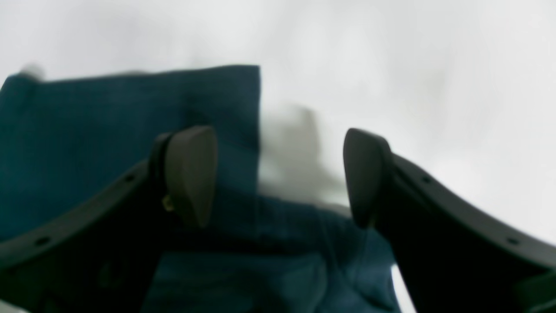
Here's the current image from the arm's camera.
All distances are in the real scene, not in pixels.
- Give an estimate of the distance between pixel (42, 72) and pixel (226, 97). Tell me briefly.
- Straight-line distance, pixel (42, 72) to pixel (226, 97): 13 centimeters.
- What distance separates pixel (293, 18) from the camera? Answer in a sentence.
- From where the picture was taken, pixel (293, 18) is about 15 centimeters away.
- Depth estimate for pixel (42, 72), please. Answer in a sentence.
- Relative to the camera, pixel (42, 72) sits at a depth of 16 centimeters.
- what depth is pixel (473, 104) at
Tell me briefly.
- By my estimate, pixel (473, 104) is 15 centimeters from the camera.
- Please determine how far apart pixel (517, 193) and pixel (473, 104) are. Tell me briefly.
- The distance from pixel (517, 193) to pixel (473, 104) is 7 centimeters.
- Estimate how far pixel (349, 96) lies from pixel (554, 219) in the physical scene. Answer in a sentence.
- Measured in 3D, the distance from pixel (554, 219) to pixel (349, 96) is 16 centimeters.
- If I'm looking through this camera, how far away is pixel (226, 97)? Tell me briefly.
- In camera coordinates, pixel (226, 97) has a depth of 15 centimeters.
- How much distance separates the camera from pixel (349, 96)? Answer in a sentence.
- In this image, the depth of pixel (349, 96) is roughly 15 centimeters.
